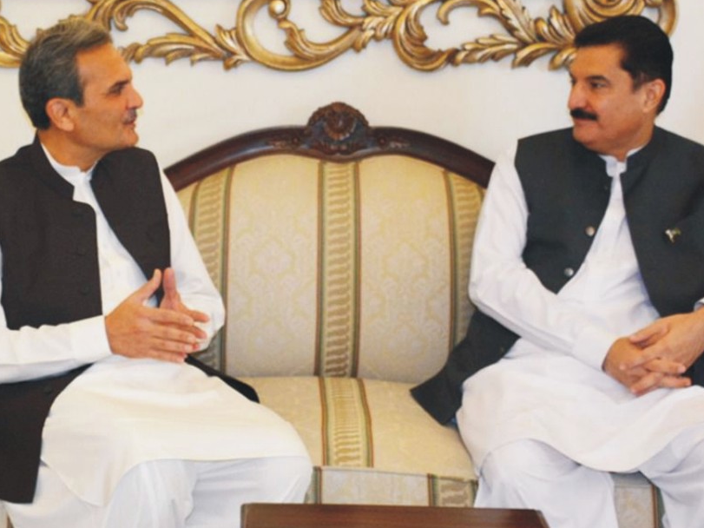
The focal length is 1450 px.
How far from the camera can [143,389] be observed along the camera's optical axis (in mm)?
2762

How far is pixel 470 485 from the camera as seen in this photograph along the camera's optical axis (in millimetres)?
2792

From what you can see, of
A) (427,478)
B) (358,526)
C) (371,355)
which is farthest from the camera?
(371,355)

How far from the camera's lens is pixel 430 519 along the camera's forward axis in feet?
7.76

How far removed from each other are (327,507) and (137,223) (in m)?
0.80

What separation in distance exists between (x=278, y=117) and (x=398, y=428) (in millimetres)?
999

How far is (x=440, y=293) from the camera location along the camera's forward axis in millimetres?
3390

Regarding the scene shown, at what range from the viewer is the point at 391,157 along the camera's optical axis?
352cm

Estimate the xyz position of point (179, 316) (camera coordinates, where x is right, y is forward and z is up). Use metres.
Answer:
(-0.32, 2.66, -0.10)

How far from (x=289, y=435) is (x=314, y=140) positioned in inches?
38.9

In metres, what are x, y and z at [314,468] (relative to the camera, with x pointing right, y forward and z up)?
(-0.07, 2.79, -0.39)

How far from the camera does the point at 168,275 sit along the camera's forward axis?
2.78 m

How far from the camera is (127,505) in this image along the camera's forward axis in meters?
2.52

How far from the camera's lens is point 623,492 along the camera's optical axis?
2735 mm

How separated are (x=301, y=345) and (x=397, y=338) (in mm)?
223

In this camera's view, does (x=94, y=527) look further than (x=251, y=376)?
No

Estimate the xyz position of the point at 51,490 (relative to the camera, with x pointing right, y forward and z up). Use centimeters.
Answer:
(-56, 266, -42)

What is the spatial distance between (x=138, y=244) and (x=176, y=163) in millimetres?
680

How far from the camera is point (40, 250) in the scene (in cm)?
279

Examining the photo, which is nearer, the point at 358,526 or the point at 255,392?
the point at 358,526

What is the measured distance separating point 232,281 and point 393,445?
704 mm

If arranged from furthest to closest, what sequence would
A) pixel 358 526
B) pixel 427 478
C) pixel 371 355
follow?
pixel 371 355, pixel 427 478, pixel 358 526

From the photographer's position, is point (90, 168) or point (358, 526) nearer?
point (358, 526)
